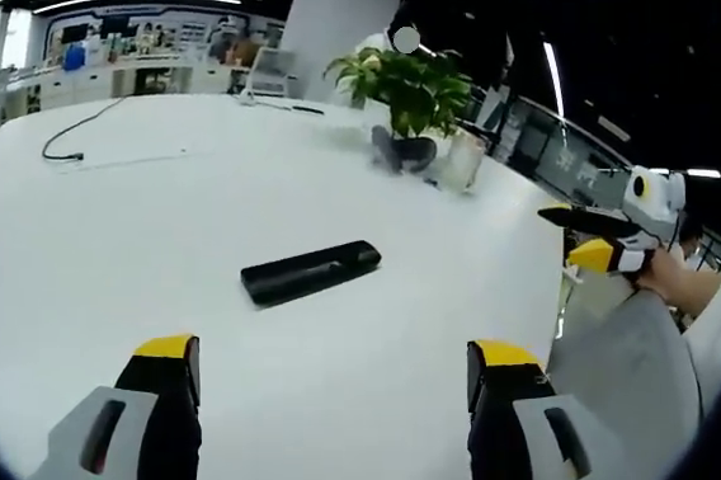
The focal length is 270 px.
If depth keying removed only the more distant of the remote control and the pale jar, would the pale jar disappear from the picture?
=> yes
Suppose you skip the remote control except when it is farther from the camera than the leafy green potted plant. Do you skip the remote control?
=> yes
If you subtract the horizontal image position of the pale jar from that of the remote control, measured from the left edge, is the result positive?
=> no
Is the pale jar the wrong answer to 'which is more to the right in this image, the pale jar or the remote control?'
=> no
